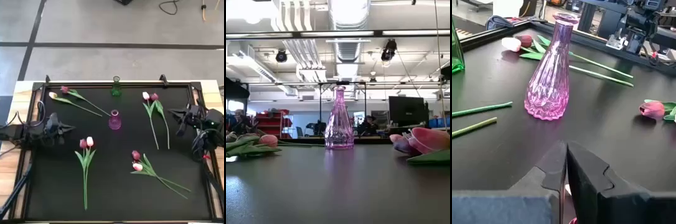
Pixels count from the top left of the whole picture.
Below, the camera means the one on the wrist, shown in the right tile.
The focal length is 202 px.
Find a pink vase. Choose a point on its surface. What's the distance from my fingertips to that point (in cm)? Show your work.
Where the fingertips would meet: pixel (567, 149), depth ≈ 11.0 cm
Pink vase: pixel (549, 74), depth ≈ 29.0 cm
Ahead = object depth − fingertip depth = 29.0 − 11.0 = 18.0 cm
Right of the fingertips ≈ -0.8 cm
Down from the fingertips ≈ -7.6 cm
Distance = √(ahead² + right² + down²) = √(18.0² + (-0.8)² + (-7.6)²) = 19.6 cm
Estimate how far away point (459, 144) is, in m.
0.24
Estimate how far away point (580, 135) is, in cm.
29.9
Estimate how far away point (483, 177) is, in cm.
21.2
